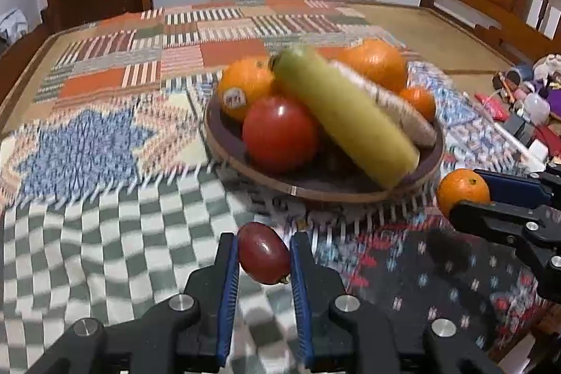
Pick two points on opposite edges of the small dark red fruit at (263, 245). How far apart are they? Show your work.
Real size: about 2.5 cm
Edge pixels: (262, 223), (266, 285)
Size in pixels = sqrt((266 - 262)^2 + (285 - 223)^2) = 62 px
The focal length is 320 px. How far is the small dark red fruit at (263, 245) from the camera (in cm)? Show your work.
Depth = focal length * real size / size in pixels = 320 * 2.5 / 62 = 12.9 cm
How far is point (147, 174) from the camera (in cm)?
22.9
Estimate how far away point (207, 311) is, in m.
0.079
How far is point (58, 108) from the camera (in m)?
0.630
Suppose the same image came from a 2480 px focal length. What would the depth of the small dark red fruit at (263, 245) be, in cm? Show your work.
Depth = focal length * real size / size in pixels = 2480 * 2.5 / 62 = 100.0 cm
